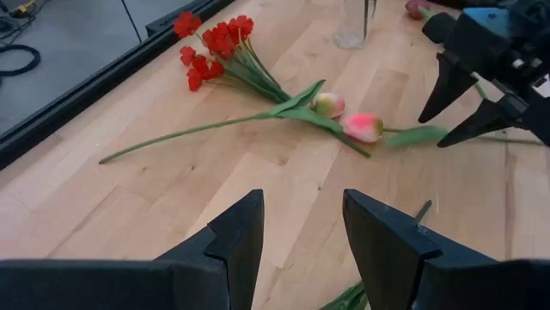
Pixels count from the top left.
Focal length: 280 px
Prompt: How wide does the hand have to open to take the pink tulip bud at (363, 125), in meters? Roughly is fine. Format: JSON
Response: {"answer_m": 0.03}

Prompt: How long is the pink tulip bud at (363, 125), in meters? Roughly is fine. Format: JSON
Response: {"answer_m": 0.05}

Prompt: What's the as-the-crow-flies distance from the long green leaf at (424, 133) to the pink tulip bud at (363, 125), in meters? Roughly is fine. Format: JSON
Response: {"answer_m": 0.09}

